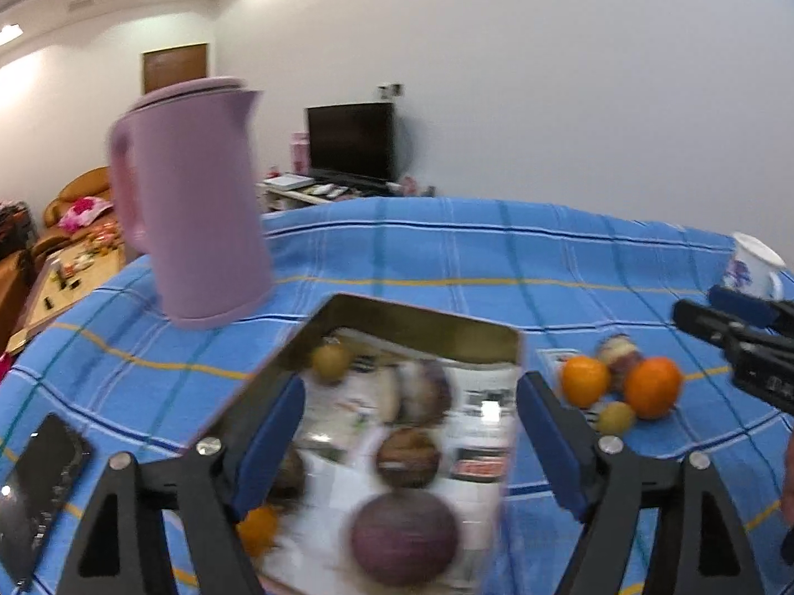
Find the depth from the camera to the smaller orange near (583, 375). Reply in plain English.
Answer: Somewhere near 21 cm.
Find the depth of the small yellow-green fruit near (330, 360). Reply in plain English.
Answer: Somewhere near 23 cm.
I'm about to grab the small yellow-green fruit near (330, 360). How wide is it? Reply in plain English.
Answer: Maybe 3 cm.
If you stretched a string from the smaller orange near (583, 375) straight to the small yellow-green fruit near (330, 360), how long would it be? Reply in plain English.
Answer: They're about 18 cm apart.
